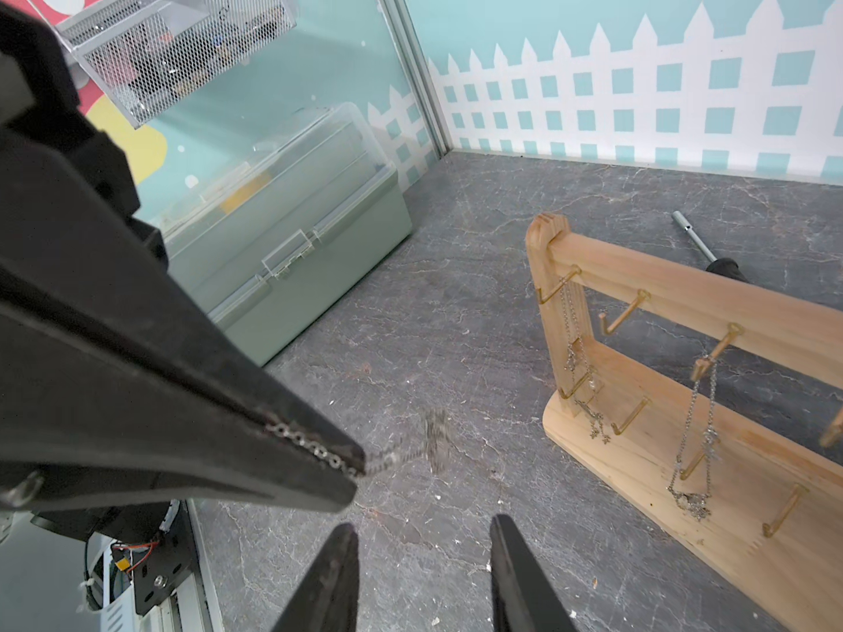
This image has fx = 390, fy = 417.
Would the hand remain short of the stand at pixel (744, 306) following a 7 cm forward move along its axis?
Yep

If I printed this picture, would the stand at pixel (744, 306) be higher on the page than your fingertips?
Yep

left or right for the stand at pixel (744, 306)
Right

